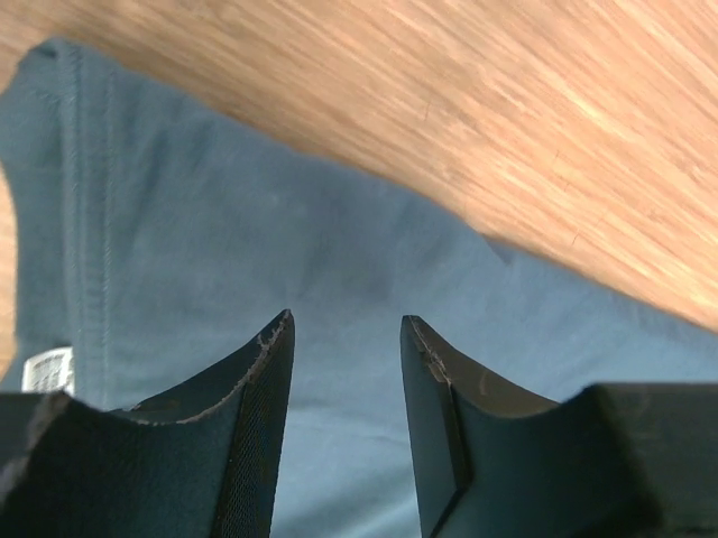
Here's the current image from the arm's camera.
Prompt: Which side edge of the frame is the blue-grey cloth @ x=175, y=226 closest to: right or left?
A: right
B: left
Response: B: left

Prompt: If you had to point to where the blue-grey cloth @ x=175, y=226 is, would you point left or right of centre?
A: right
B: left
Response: B: left

